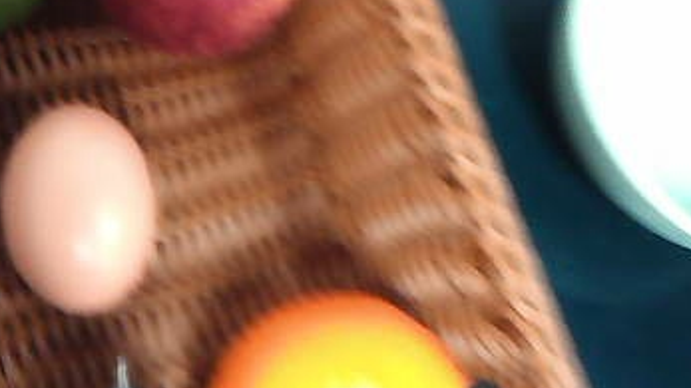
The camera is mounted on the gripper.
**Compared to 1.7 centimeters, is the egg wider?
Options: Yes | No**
Yes

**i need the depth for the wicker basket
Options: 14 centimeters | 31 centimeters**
31 centimeters

